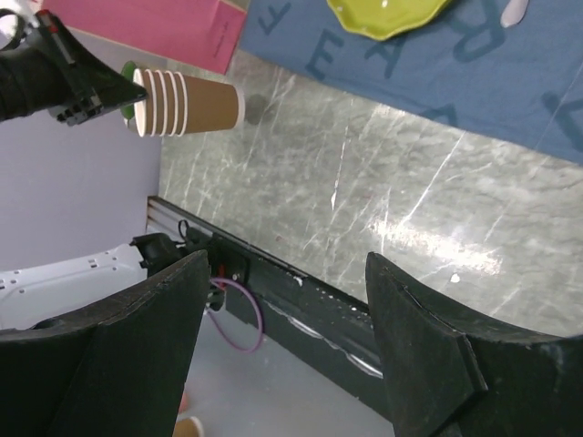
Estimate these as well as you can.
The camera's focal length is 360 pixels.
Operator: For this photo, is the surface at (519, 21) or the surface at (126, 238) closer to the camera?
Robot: The surface at (519, 21)
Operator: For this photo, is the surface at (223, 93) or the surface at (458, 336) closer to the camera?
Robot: The surface at (458, 336)
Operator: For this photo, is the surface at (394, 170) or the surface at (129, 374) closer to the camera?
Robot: The surface at (129, 374)
